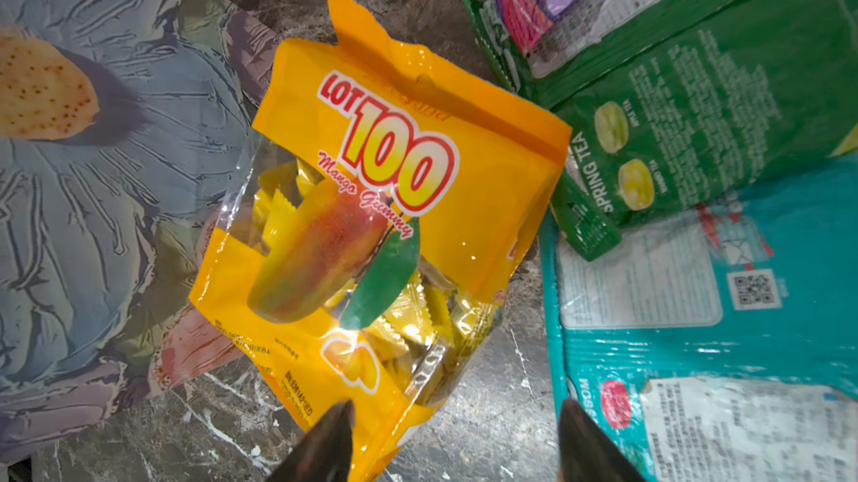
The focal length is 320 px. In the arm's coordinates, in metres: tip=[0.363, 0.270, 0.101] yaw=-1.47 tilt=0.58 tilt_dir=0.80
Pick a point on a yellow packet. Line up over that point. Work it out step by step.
Yellow packet: at (375, 232)
Where the gripper would land: (513, 330)
Error right in the image ≈ -0.045 m
Error up in the image ≈ 0.052 m
Image right, in the arm's axes = (cos(yaw), sin(yaw)) = (cos(-1.47), sin(-1.47)) = (0.101, -0.995)
Image up, in the arm's axes = (-sin(yaw), cos(yaw)) = (0.995, 0.101)
Move = error right * image right + error up * image up = -0.045 * (0.101, -0.995) + 0.052 * (0.995, 0.101) = (0.047, 0.050) m
New position = tip + move = (0.363, 0.270) + (0.047, 0.050) = (0.410, 0.320) m
Distance to move = sqrt(0.047^2 + 0.050^2) = 0.069 m
Lined up to begin with (within 0.02 m)? 0.069 >= 0.02, so no
